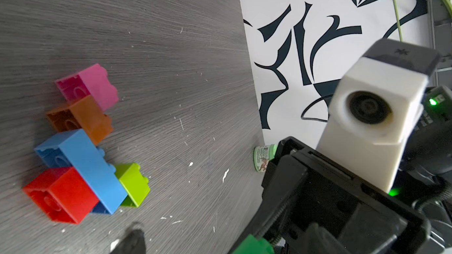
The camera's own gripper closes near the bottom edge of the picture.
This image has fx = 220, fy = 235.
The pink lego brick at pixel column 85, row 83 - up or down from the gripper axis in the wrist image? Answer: Up.
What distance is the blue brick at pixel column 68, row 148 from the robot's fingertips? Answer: 11.9 cm.
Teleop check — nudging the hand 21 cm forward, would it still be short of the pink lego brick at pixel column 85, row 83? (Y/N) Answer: N.
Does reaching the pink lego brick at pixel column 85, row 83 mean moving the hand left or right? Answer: Left.
